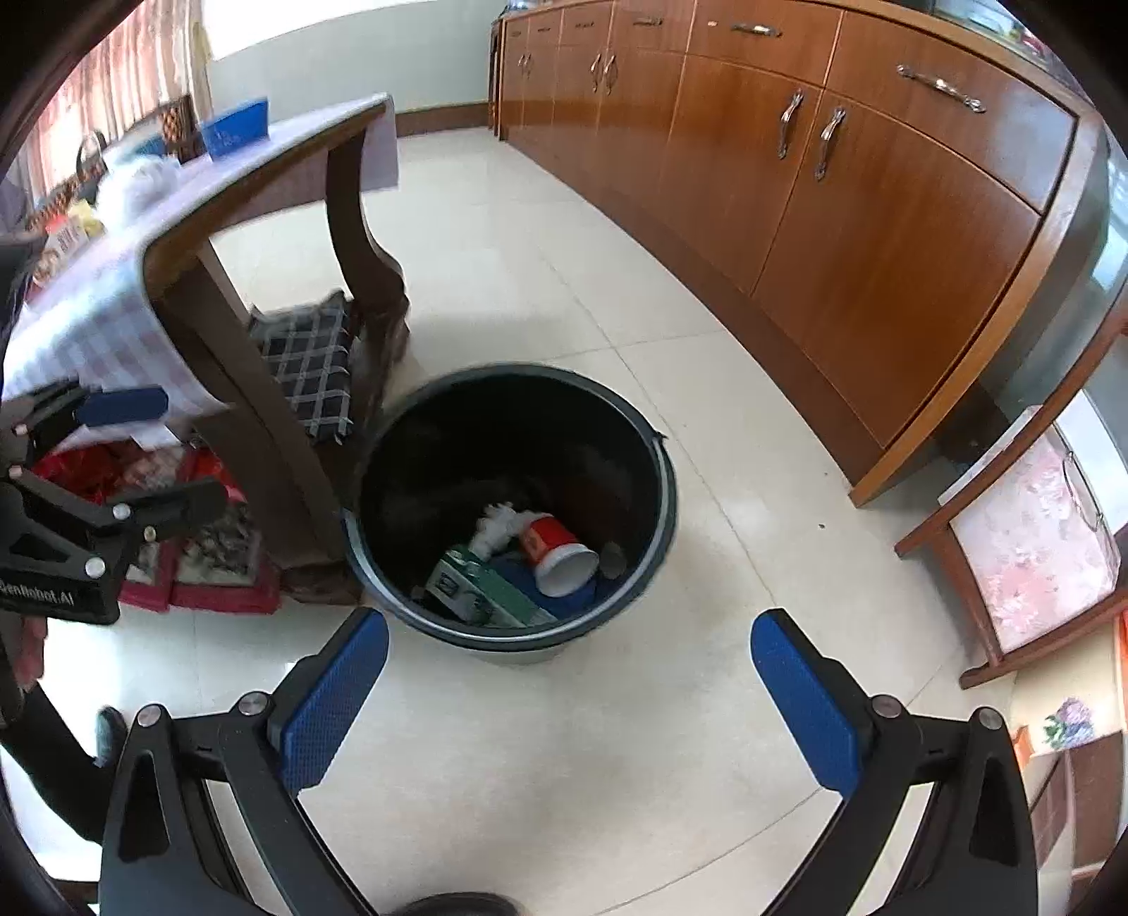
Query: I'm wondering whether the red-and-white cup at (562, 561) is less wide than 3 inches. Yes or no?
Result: Yes.
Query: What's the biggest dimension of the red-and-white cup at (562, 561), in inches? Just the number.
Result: 3.6
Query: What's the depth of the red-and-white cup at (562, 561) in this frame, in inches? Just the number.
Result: 17.9
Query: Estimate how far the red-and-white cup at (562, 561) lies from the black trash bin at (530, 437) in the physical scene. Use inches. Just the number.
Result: 5.3
